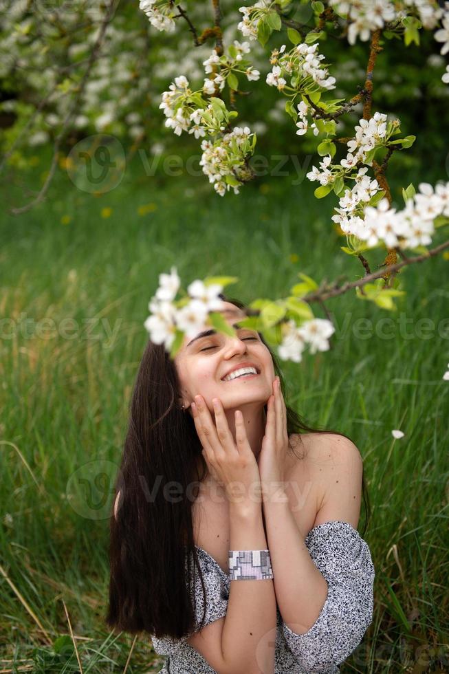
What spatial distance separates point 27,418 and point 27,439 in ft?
0.44

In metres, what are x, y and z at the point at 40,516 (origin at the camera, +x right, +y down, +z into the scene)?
(-0.59, 0.58, 2.21)

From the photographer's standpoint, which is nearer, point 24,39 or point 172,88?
point 172,88

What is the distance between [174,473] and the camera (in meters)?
1.53

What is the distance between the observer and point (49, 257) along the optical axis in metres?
4.35

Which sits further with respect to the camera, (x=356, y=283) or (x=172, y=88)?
(x=172, y=88)

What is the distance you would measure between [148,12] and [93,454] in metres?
1.45

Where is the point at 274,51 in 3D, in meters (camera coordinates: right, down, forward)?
(0.10, -0.57, 1.36)

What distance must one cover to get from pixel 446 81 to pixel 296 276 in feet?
7.98

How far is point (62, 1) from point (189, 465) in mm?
2781

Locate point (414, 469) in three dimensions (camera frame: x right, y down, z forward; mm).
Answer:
(566, 393, 2029)

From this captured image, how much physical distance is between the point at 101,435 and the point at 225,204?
9.98ft

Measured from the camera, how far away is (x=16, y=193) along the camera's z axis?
20.0ft

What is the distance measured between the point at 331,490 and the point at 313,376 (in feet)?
3.75

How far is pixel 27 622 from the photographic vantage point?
6.63 feet

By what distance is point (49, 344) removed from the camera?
2.99 m

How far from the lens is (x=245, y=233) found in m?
4.42

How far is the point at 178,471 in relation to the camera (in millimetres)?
1528

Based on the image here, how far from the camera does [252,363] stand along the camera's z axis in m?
1.37

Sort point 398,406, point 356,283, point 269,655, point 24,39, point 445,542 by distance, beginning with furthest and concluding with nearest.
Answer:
point 24,39, point 398,406, point 445,542, point 269,655, point 356,283

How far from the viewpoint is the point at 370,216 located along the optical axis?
2.99ft

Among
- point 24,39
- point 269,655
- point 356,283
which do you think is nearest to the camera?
point 356,283

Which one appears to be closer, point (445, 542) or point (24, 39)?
point (445, 542)
